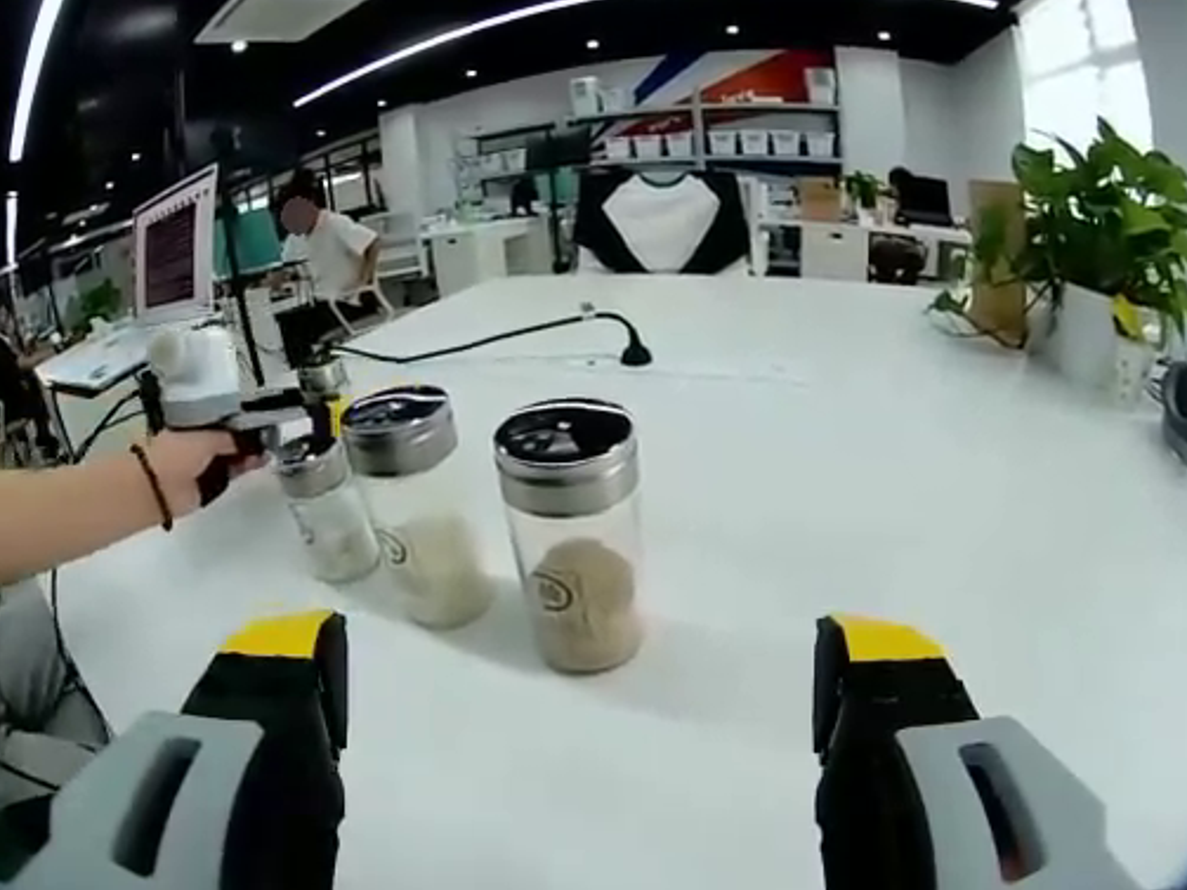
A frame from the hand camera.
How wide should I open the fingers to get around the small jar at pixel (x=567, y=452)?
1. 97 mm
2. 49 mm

2

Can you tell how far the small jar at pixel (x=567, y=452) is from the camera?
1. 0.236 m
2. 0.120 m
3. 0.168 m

3

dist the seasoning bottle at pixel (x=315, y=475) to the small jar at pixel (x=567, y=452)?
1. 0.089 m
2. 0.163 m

2

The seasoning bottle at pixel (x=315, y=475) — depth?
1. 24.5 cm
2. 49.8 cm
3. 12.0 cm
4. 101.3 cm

1

